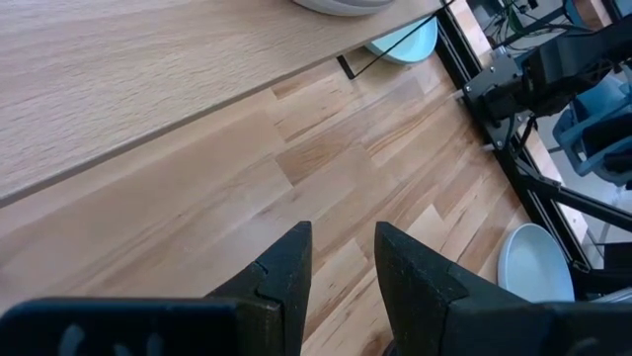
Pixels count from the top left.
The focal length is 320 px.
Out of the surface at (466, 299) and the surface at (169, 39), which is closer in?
The surface at (466, 299) is closer.

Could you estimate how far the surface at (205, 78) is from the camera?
It's about 17.0 centimeters away.

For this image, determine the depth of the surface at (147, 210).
27.3 centimeters, roughly.

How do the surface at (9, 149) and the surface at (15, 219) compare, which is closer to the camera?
The surface at (9, 149) is closer.

